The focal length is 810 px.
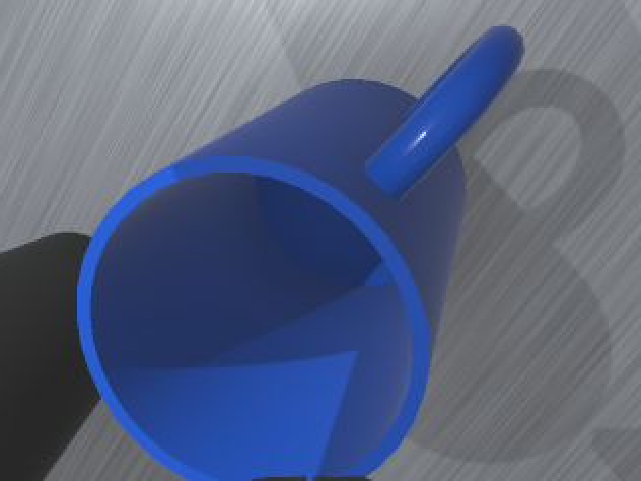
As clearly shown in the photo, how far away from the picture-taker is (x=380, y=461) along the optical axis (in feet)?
0.511

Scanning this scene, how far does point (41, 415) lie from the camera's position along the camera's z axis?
0.213 meters

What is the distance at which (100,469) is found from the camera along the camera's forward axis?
318mm

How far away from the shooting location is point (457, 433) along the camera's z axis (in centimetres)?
27.8

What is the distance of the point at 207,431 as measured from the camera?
178 millimetres

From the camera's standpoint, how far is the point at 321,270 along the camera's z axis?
0.267m
